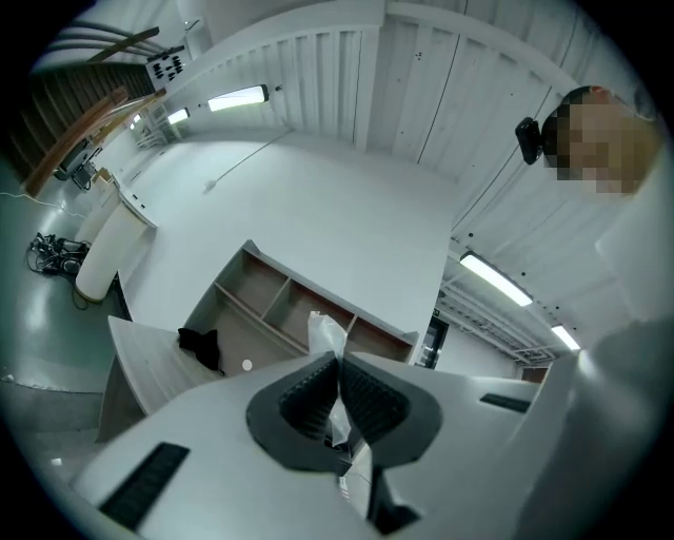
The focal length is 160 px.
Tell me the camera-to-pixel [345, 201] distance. Looks like 1048 mm.
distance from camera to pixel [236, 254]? It's about 707 mm away.
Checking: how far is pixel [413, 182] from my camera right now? Looks like 1179 mm.
